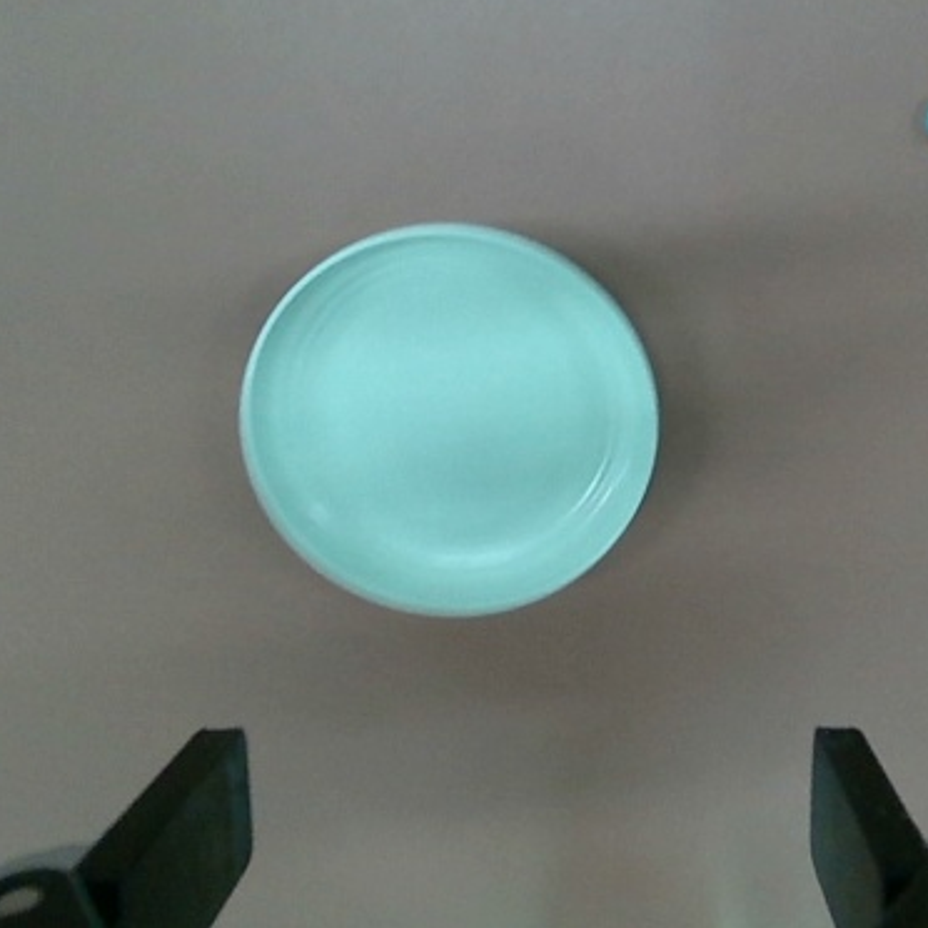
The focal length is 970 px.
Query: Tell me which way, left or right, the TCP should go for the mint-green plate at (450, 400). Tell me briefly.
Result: My answer: left.
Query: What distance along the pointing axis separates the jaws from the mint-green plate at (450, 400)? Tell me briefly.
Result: Looks like 32 cm.
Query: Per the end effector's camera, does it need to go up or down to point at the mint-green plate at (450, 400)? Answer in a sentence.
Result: Go up.
